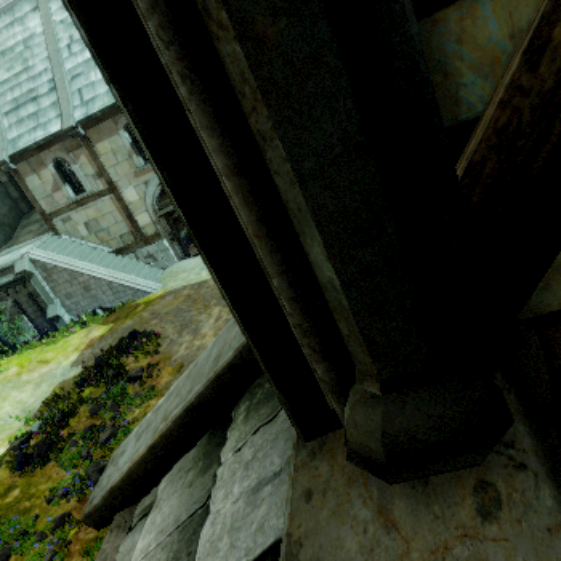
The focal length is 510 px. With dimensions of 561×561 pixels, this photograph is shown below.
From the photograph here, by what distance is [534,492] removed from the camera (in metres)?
1.06

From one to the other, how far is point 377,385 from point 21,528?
13.6 metres

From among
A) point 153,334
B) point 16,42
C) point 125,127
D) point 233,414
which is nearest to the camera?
point 233,414

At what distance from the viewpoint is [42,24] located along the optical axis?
2413 cm

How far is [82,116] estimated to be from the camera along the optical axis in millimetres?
22550

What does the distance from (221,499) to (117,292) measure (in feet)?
74.4

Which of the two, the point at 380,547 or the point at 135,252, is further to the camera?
the point at 135,252

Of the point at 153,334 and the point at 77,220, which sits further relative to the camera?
the point at 77,220

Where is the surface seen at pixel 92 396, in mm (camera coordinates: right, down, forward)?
(-6182, 3865, 16649)

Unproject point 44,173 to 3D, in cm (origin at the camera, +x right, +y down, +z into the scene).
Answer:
(-1093, -484, 2422)

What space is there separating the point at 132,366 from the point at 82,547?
295 inches

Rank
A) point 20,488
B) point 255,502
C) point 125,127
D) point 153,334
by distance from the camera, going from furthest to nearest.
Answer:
1. point 125,127
2. point 153,334
3. point 20,488
4. point 255,502

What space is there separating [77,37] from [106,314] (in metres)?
12.2

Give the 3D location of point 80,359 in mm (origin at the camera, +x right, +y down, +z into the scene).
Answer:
(-7808, 3167, 19953)

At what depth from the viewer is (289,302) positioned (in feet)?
4.06

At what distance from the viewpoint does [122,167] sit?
23.7m

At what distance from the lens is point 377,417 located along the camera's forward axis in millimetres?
1220

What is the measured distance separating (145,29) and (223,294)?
661 millimetres

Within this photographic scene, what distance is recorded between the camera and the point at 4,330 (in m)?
25.1

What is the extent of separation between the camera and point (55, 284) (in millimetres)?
23687

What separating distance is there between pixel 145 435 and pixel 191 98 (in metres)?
2.52

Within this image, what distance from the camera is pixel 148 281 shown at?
23.7 meters

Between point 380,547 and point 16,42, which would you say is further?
point 16,42
